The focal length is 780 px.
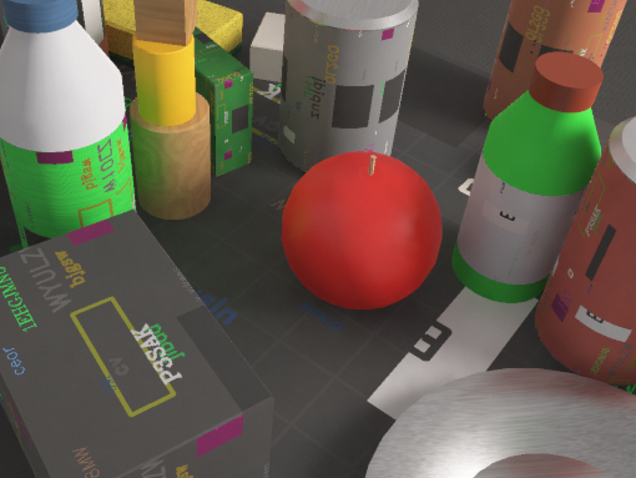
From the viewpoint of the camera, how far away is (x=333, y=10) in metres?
0.418

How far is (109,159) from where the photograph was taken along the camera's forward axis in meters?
0.363

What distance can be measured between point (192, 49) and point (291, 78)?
0.255 ft

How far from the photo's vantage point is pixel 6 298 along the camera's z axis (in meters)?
0.317

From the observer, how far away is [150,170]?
0.427m

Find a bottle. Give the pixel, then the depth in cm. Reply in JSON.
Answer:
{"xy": [530, 181], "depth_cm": 37.0}

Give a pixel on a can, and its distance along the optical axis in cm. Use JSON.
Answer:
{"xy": [625, 258], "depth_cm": 33.8}

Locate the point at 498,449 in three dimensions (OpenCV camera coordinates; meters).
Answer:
(0.081, 0.094, 0.355)

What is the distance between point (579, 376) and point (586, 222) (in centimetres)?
7.5

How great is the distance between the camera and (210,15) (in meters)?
0.561

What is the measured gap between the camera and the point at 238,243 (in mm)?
442

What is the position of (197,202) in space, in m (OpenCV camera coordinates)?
(-0.069, -0.021, 0.450)

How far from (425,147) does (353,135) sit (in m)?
0.078

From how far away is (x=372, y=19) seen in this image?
1.359 feet

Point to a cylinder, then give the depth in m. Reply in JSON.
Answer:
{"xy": [165, 81], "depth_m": 0.390}

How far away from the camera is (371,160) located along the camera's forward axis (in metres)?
0.371
